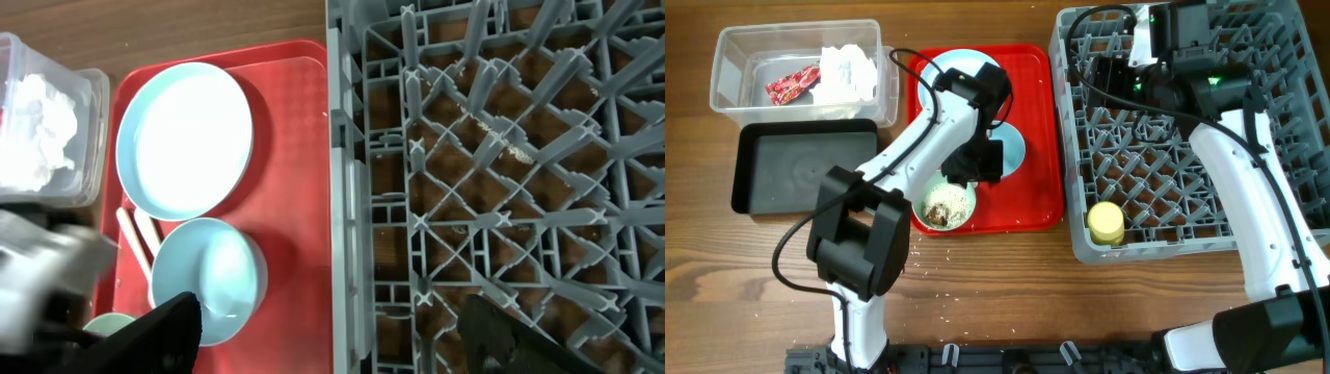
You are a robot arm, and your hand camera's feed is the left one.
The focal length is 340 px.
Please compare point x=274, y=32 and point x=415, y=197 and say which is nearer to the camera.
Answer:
point x=415, y=197
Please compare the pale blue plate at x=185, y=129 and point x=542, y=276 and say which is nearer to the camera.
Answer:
point x=542, y=276
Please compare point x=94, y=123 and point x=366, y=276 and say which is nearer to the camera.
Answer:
point x=366, y=276
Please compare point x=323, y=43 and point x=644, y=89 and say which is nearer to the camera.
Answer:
point x=644, y=89
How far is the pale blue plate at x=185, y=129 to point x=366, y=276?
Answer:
0.274 metres
